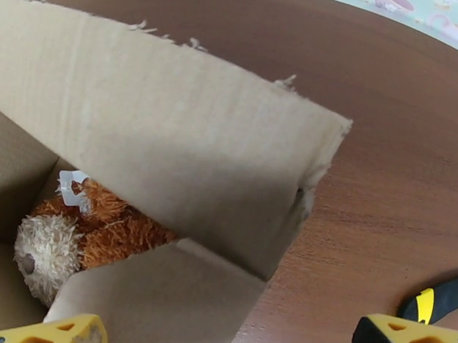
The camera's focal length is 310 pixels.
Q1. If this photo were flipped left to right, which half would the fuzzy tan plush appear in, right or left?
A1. right

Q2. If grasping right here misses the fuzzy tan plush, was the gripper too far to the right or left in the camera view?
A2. right

